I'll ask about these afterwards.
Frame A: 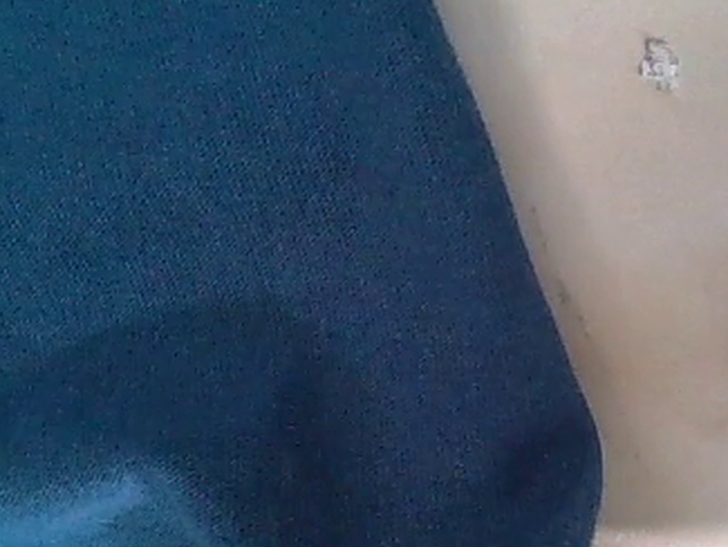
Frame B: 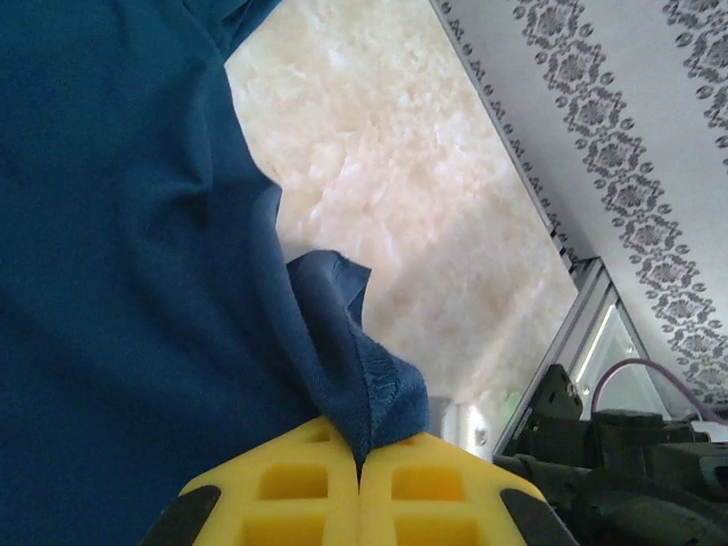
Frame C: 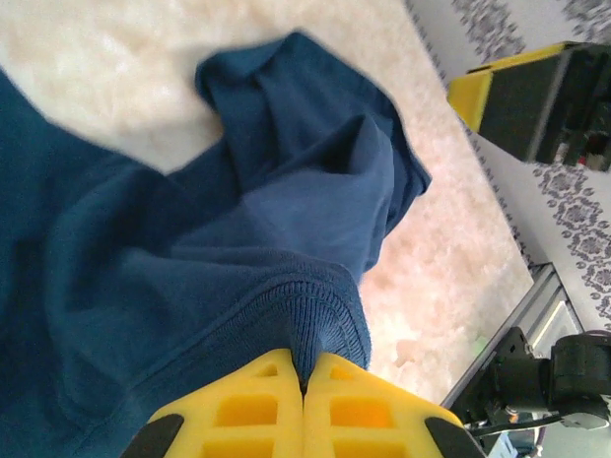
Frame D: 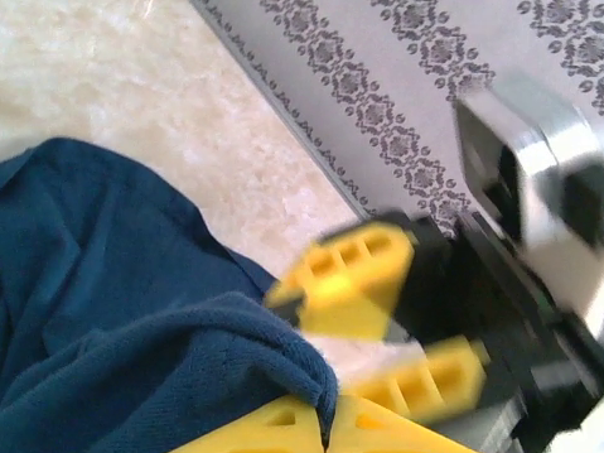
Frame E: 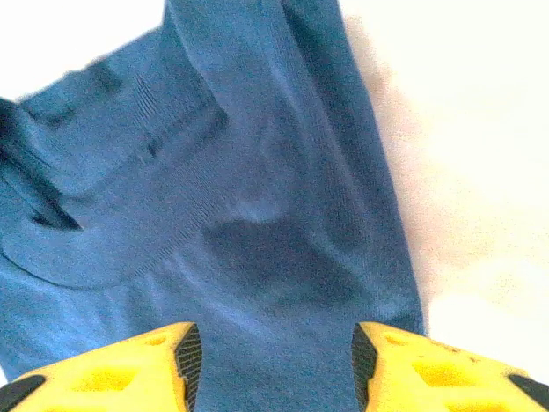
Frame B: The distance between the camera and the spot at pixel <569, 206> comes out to 62.7 centimeters.
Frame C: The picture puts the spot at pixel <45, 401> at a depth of 20.4 centimeters.
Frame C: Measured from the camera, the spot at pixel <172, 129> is 33.2 centimeters away.
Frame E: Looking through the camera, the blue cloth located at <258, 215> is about 12.6 centimeters away.
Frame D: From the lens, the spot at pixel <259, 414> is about 8.1 centimeters away.
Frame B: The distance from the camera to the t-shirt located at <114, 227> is 24.1 centimeters.
